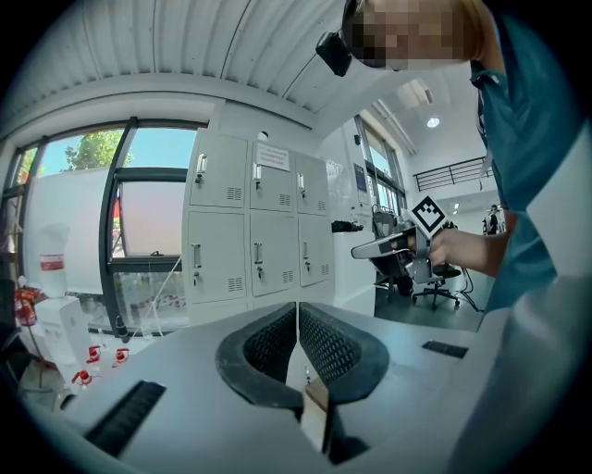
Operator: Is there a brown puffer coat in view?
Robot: no
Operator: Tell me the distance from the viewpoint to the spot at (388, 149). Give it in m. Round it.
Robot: 4.10
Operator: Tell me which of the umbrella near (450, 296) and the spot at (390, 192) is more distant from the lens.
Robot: no umbrella visible
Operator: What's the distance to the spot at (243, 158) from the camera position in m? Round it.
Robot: 0.71
